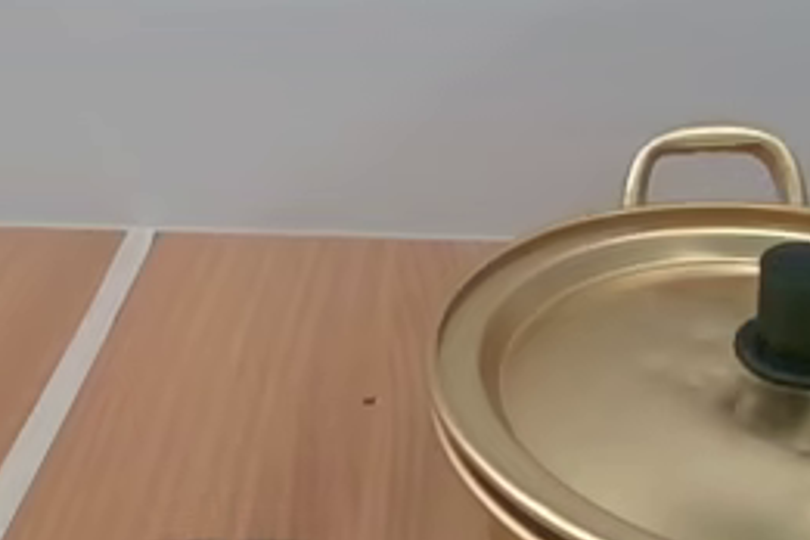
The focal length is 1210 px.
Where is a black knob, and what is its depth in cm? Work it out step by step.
Pixel: (796, 342)
Endpoints: (794, 389), (805, 243)
Size in the image = √((805 - 794)² + (389 - 243)²) = 146 px
True size ≈ 3.3 cm
Distance from the camera = focal length · true size / size in the image = 1210 · 3.3 / 146 = 27.3 cm
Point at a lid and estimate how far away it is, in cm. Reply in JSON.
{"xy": [789, 405], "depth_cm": 26.6}
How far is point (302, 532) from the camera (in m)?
0.35
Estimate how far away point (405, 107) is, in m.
0.48
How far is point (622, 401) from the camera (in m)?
0.27
